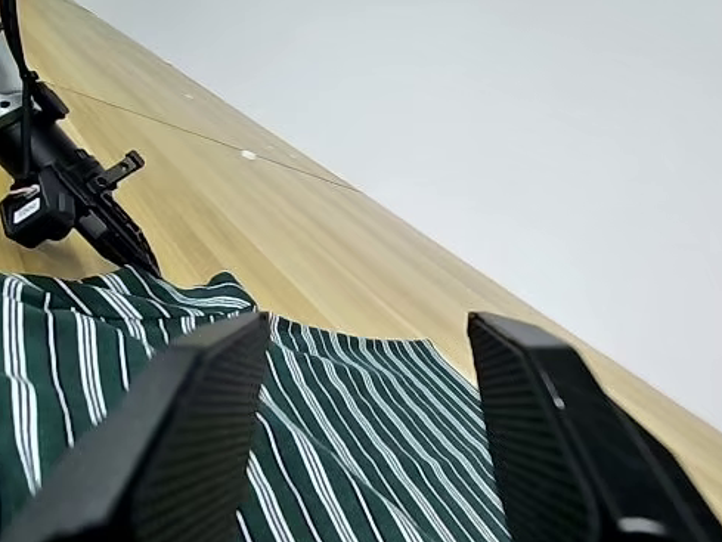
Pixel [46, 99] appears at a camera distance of 31 centimetres.
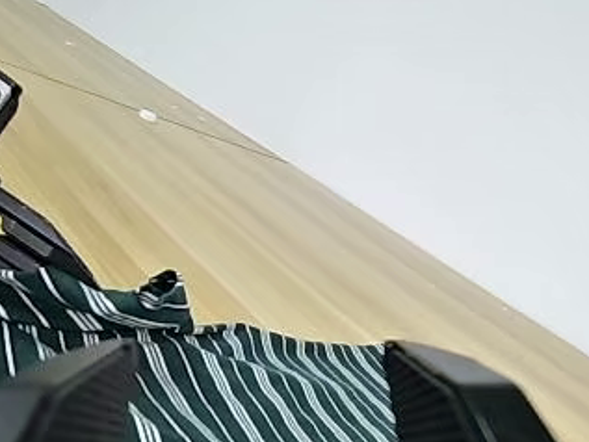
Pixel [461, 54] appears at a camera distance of 84 centimetres.
